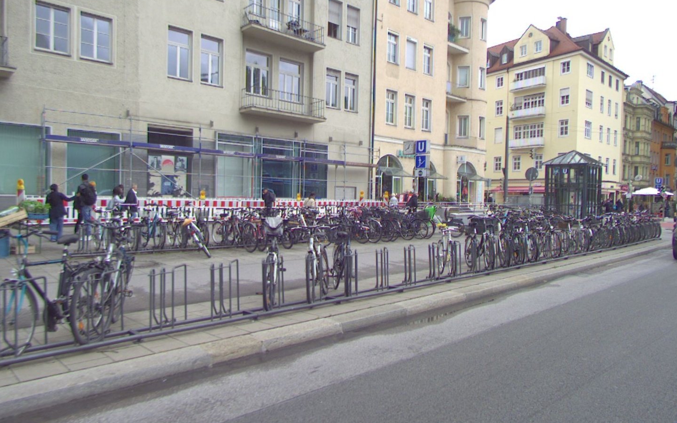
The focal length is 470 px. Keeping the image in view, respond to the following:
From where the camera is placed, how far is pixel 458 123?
37721 millimetres

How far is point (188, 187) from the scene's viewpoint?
21.0 meters

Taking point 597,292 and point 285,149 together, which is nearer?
point 597,292

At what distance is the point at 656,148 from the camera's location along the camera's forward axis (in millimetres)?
76391

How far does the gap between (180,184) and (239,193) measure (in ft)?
12.3

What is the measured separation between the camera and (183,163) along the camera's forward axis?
20.7m

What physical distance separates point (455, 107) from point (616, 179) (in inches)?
1318

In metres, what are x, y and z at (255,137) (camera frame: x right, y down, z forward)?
(-4.23, -3.58, 23.37)

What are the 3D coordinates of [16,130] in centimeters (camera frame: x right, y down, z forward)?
(-1168, -282, 1608)

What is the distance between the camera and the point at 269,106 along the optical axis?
24363mm

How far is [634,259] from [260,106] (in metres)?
17.3

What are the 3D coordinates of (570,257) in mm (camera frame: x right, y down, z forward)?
(5812, 1110, 12344)

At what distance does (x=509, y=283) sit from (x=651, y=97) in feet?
289

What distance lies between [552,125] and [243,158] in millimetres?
44842

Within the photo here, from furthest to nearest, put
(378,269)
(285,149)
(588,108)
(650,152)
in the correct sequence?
1. (650,152)
2. (588,108)
3. (285,149)
4. (378,269)

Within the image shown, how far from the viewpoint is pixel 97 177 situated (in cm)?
1846

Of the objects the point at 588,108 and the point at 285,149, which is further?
the point at 588,108

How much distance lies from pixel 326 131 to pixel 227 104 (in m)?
6.64

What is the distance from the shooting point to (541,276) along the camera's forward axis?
30.9ft

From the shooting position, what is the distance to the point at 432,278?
8560mm

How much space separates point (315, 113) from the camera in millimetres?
26293

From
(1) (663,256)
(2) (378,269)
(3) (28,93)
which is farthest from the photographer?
(3) (28,93)

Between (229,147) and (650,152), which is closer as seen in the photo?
(229,147)
